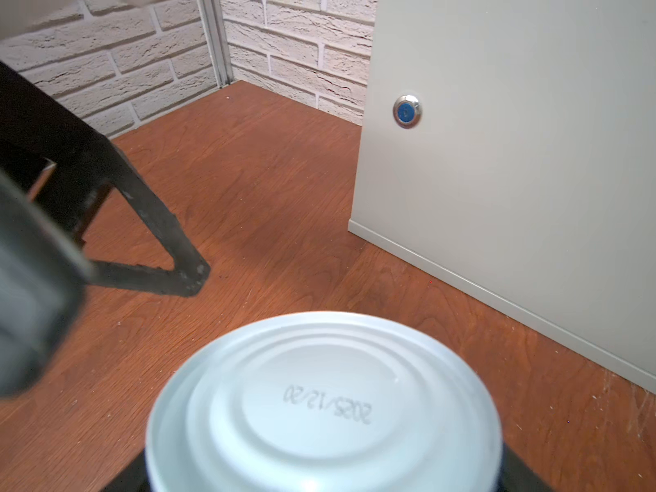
Guess how far the spot at pixel (x=69, y=431) is from the lens. Report lengths in cm.
24.0 centimeters
What's the camera's distance to the spot at pixel (x=28, y=172), in cm?
11.0 centimeters
Check whether the spot at pixel (x=208, y=137) lies at a greater depth than the spot at pixel (x=157, y=345).
yes
